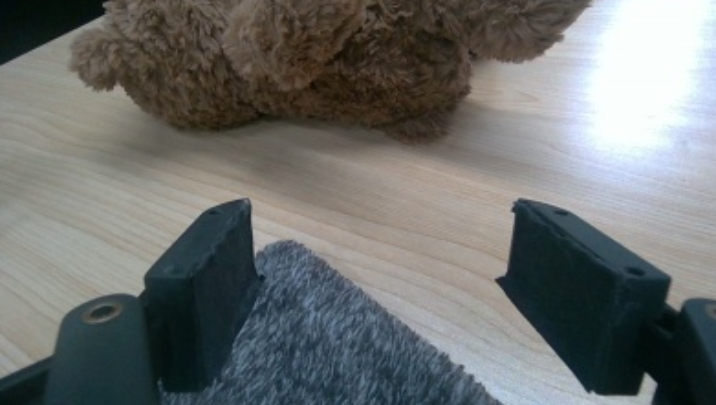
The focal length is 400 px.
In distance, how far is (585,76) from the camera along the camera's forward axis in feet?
1.018

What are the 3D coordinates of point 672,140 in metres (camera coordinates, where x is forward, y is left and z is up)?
(0.251, -0.195, 0.039)

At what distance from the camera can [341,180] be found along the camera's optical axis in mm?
257

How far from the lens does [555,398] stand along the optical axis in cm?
15.7

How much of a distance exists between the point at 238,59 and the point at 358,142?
96 mm

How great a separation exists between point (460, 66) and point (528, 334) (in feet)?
0.533

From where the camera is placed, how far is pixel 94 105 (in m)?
0.368

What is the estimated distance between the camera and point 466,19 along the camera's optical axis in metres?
0.214

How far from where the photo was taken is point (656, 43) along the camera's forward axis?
0.332 m

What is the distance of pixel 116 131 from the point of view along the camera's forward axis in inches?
13.02

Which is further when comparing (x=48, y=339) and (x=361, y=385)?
(x=48, y=339)

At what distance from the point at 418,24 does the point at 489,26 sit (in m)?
0.039

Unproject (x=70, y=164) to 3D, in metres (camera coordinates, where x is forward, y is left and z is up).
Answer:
(0.304, 0.227, 0.030)

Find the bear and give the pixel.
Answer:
(326,50)

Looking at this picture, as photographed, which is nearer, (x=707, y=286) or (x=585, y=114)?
(x=707, y=286)

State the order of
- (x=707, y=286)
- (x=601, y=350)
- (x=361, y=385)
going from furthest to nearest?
(x=707, y=286) → (x=361, y=385) → (x=601, y=350)

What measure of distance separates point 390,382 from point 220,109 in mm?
222

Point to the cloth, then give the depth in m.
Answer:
(326,358), 0.151 m

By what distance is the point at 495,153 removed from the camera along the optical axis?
260 mm
